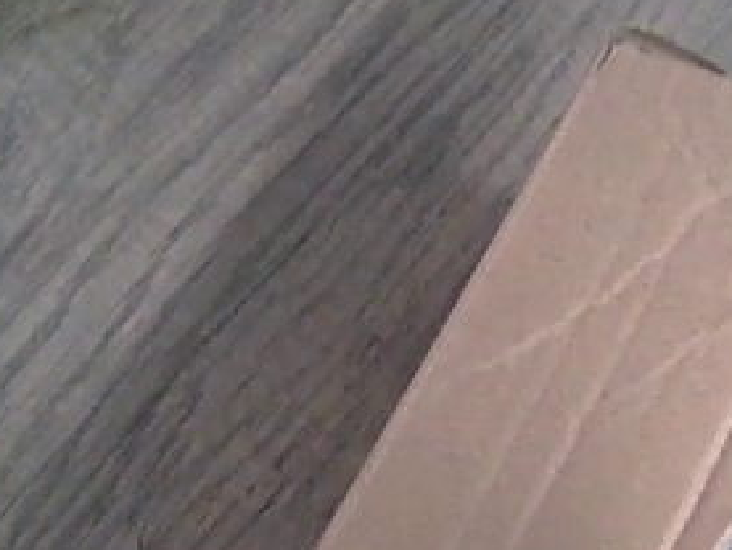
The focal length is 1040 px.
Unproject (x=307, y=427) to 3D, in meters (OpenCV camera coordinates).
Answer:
(-0.013, 0.035, 0.238)

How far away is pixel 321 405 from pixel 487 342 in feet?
0.318

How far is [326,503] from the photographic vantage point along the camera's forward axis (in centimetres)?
23.3

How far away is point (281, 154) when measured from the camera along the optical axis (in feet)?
0.840

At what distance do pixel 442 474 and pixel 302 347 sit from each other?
0.104 metres

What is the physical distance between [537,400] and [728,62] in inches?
6.08

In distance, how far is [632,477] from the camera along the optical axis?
14.0cm

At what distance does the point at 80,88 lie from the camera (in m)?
0.260

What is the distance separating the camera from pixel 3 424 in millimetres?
238

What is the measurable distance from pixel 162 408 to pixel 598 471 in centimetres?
12.6

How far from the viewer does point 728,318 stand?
0.483ft

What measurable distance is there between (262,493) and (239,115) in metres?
0.091

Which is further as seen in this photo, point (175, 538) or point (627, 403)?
point (175, 538)

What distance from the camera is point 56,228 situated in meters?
0.251

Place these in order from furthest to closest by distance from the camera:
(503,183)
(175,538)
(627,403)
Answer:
1. (503,183)
2. (175,538)
3. (627,403)

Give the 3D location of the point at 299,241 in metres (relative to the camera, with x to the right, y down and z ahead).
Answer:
(-0.015, -0.007, 0.250)

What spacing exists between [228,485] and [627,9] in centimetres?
15.5

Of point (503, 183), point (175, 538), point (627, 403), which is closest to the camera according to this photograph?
point (627, 403)

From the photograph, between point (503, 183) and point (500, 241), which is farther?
point (503, 183)

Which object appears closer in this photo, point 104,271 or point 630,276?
point 630,276

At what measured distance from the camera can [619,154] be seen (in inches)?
6.24

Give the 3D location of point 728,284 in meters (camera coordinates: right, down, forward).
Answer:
(0.053, 0.001, 0.149)

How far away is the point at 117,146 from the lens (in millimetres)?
256
